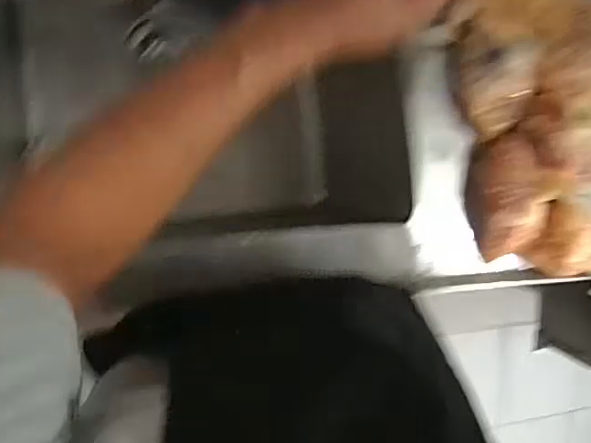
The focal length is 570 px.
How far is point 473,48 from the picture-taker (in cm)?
49.3

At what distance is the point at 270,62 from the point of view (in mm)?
327

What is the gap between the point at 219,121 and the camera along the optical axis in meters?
0.329

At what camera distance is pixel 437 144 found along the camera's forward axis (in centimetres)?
50.8

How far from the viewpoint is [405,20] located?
342 millimetres

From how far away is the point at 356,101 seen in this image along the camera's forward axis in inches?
31.47

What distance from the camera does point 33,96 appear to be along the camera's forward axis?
0.709m

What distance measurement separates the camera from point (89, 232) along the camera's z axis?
12.21 inches
